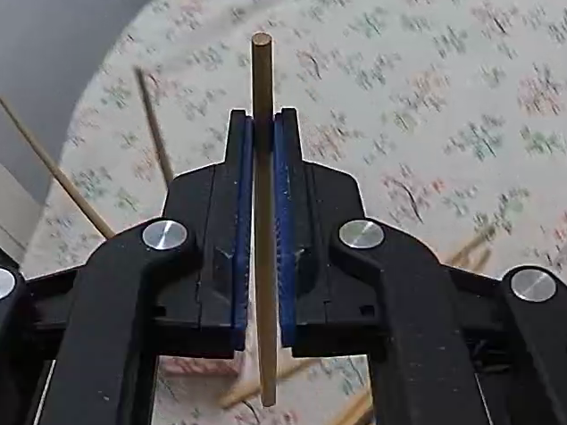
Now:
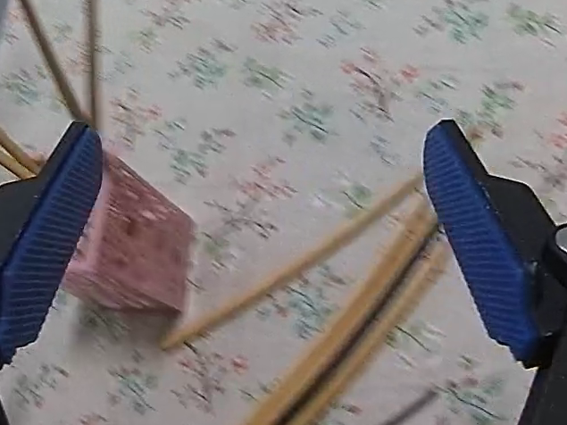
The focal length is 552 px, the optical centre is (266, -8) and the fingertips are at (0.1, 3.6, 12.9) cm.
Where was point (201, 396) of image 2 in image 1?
out of view
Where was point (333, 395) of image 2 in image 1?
out of view
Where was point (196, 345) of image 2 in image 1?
[251, 402]
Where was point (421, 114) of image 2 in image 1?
[446, 217]
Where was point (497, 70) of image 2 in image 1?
[511, 181]
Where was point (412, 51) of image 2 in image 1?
[440, 167]
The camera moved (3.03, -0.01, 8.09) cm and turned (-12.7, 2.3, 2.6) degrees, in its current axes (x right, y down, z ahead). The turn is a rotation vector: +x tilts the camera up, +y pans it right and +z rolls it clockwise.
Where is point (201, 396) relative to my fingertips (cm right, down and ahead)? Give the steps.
In image 1: out of view, so can't triangulate
Depth ≈ 25.6 cm
Right of the camera ≈ -3.8 cm
Down from the camera ≈ 23.6 cm
From the fingertips = (right, down, depth) − fingertips = (-3.8, 23.6, 25.6) − (0.1, 3.6, 12.9) = (-3.9, 20.0, 12.7) cm
If I closed now, would that point be between the fingertips? no
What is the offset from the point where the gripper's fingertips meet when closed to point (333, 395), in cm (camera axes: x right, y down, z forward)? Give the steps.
In image 1: out of view, so can't triangulate
Depth ≈ 23.2 cm
Right of the camera ≈ 3.6 cm
Down from the camera ≈ 21.2 cm
From the fingertips = (right, down, depth) − fingertips = (3.6, 21.2, 23.2) − (0.1, 3.6, 12.9) = (3.5, 17.6, 10.3) cm
If I closed now, would that point be between the fingertips? no
